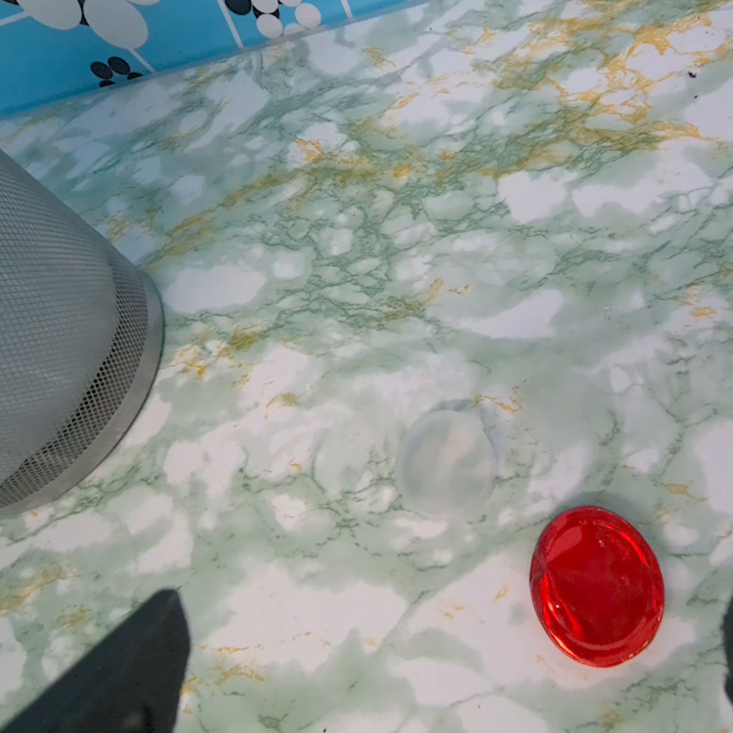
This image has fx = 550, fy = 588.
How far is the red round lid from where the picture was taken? Depth: 0.264 m.
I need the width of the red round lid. Approximately 0.061 m.
